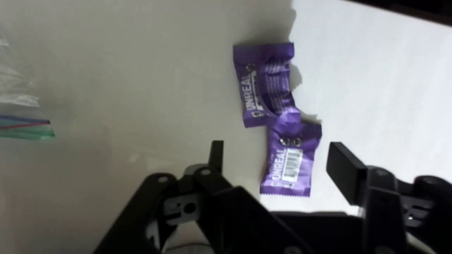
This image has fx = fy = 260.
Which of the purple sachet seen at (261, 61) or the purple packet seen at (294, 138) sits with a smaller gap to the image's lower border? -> The purple packet
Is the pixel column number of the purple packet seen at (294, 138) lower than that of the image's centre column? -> No
